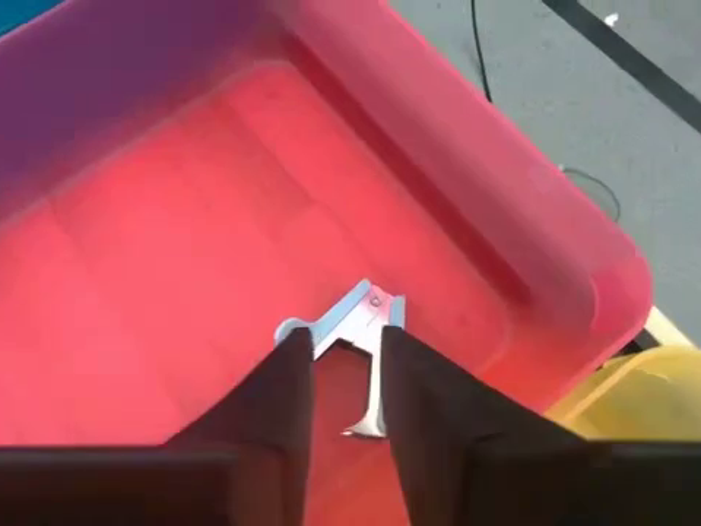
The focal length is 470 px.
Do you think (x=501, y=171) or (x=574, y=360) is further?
(x=501, y=171)

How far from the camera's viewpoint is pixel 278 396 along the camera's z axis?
0.070 metres

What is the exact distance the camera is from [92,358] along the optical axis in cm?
17.7

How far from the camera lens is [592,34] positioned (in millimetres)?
1277

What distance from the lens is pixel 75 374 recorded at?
6.87 inches

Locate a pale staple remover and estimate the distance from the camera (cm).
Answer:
(361, 329), 16.8 cm

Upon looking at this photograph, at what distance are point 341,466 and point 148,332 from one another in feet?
0.295

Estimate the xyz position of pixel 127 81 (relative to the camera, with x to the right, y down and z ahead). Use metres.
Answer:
(-0.090, -0.073, 0.183)

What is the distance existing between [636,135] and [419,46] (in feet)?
4.113

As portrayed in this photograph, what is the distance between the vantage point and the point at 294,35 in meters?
0.204

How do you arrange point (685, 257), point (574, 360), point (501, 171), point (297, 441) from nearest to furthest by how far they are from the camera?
1. point (297, 441)
2. point (574, 360)
3. point (501, 171)
4. point (685, 257)

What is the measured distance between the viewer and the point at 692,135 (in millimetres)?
1199

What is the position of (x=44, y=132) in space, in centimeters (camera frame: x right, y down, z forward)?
(-12.0, -5.2, 17.5)

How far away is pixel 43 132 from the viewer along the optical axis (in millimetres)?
174

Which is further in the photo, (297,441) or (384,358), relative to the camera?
(384,358)

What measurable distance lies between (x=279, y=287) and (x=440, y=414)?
0.124 metres

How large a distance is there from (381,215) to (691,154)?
127.7 centimetres

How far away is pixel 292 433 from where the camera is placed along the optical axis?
0.063 meters
